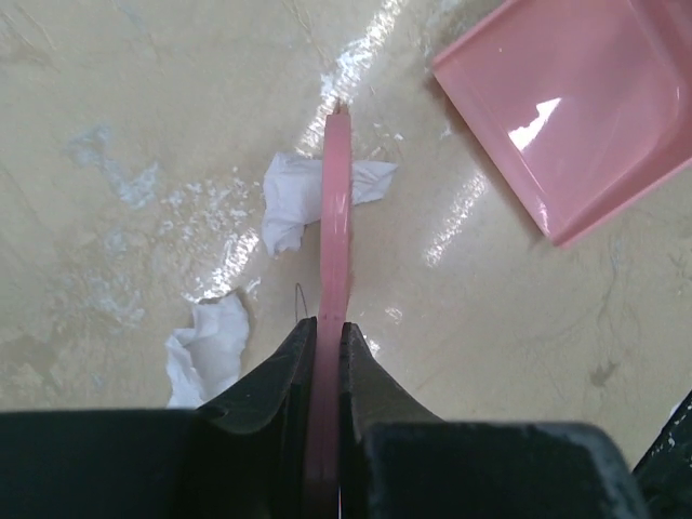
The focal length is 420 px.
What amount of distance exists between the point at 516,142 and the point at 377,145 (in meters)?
0.094

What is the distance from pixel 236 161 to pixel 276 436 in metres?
0.230

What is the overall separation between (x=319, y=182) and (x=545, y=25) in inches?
7.04

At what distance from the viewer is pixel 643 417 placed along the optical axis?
321 millimetres

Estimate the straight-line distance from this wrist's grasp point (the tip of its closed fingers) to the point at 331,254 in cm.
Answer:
2.8

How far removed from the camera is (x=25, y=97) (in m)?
0.253

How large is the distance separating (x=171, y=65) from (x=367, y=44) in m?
0.122

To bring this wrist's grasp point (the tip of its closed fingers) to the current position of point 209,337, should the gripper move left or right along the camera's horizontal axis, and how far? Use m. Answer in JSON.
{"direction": "left", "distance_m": 0.087}

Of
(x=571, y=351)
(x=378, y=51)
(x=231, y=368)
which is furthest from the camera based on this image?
(x=571, y=351)

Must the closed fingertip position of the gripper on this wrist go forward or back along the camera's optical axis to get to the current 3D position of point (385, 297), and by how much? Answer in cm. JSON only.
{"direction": "forward", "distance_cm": 14.2}

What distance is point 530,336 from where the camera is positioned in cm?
30.3

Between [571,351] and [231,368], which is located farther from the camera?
[571,351]

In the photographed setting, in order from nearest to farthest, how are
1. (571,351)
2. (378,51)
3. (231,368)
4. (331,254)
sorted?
(331,254) < (378,51) < (231,368) < (571,351)

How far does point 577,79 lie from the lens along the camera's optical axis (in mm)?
278

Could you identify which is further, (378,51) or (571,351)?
(571,351)

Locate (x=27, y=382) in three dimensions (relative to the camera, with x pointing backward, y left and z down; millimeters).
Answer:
(-279, 218, 80)

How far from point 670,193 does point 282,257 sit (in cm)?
27.6

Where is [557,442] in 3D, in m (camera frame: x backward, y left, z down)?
(-0.033, -0.016, 0.014)

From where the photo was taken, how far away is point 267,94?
26.4 cm

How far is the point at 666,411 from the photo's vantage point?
321 millimetres

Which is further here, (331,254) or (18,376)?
(18,376)

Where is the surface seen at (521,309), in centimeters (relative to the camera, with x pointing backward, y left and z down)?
(-29.9, -12.0, 3.3)

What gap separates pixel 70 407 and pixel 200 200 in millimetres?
168

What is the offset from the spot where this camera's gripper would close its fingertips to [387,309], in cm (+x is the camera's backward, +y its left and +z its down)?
(-14.3, -3.2, 0.8)

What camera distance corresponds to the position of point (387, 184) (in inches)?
10.97

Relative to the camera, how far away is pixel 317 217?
10.92 inches

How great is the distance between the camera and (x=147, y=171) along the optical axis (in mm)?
265
